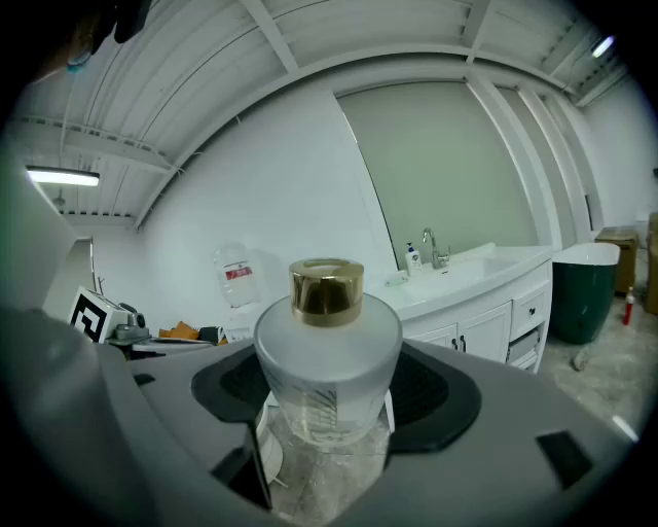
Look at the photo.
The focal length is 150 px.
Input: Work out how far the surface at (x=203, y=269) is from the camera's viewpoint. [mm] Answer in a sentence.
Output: The depth is 1419 mm.
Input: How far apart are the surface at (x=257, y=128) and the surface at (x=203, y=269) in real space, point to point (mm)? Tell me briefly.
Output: Just about 1558 mm.
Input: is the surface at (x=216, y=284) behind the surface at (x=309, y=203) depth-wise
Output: yes
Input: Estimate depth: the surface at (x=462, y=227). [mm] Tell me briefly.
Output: About 973 mm.
